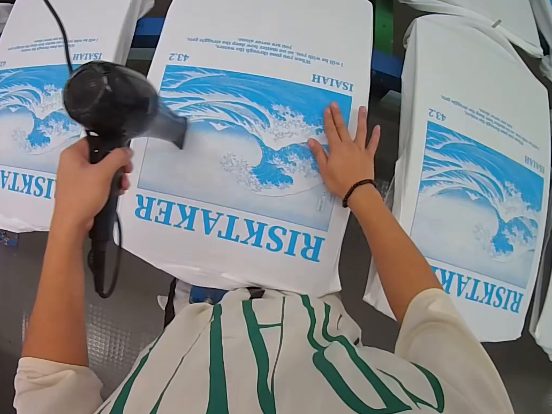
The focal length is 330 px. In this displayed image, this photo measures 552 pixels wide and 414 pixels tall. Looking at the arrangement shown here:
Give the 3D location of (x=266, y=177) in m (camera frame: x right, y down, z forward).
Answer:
(-0.016, -0.052, 0.574)

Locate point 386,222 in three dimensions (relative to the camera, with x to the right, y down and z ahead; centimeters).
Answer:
(16.5, 1.9, 47.2)

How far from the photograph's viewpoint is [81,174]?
1.007ft

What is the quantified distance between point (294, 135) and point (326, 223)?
0.536ft

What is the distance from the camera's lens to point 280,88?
58.0 cm

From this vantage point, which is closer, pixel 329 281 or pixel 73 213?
pixel 73 213

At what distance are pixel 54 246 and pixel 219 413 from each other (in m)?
0.24

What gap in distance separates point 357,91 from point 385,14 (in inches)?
14.44

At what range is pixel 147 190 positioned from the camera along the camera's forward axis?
22.52 inches

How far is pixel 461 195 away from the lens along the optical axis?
0.58m

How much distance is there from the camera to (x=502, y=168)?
0.58m

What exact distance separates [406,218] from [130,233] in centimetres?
51.7

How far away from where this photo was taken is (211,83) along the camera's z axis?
0.58 metres

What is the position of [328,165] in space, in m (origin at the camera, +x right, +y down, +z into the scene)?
(0.088, -0.068, 0.537)

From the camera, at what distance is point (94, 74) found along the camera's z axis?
0.28 m

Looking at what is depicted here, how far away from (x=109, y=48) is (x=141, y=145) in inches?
9.73

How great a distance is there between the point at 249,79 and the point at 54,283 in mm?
475

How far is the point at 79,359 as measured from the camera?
29.5cm

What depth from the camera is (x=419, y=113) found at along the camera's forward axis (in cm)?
58.7
